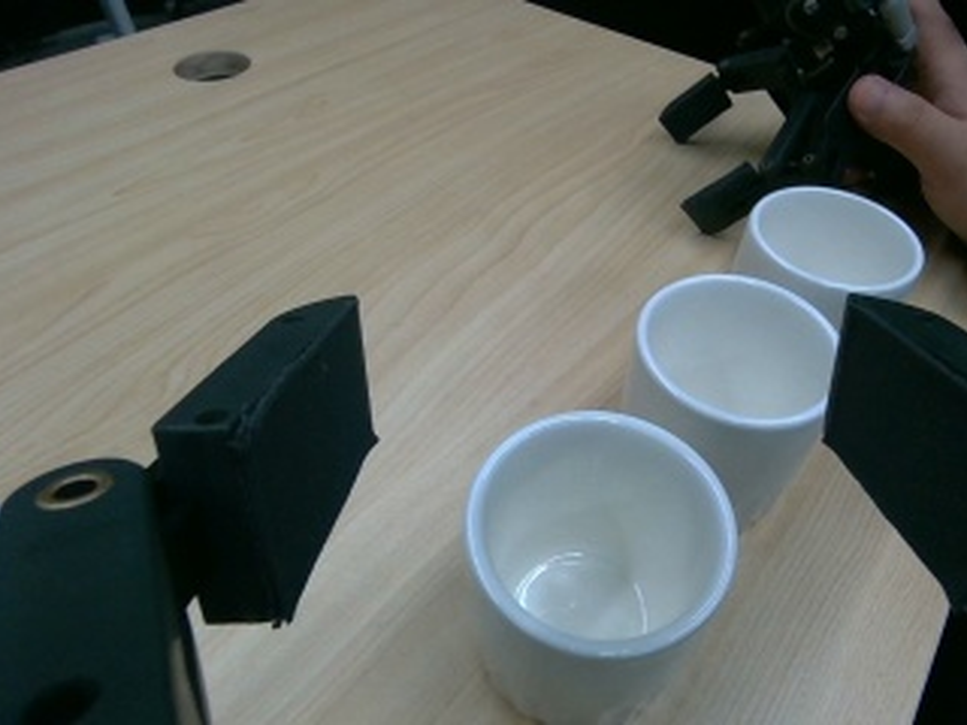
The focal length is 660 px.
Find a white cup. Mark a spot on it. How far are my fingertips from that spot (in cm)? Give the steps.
Where the fingertips would meet: at (591, 334), depth ≈ 10.8 cm
White cup: at (599, 527), depth ≈ 19.9 cm
Ahead = object depth − fingertip depth = 19.9 − 10.8 = 9.1 cm
Right of the fingertips ≈ 0.7 cm
Down from the fingertips ≈ 5.4 cm
Distance = √(ahead² + right² + down²) = √(9.1² + 0.7² + 5.4²) = 10.6 cm
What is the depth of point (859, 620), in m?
0.21
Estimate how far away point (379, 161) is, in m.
0.38
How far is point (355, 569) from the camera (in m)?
0.21
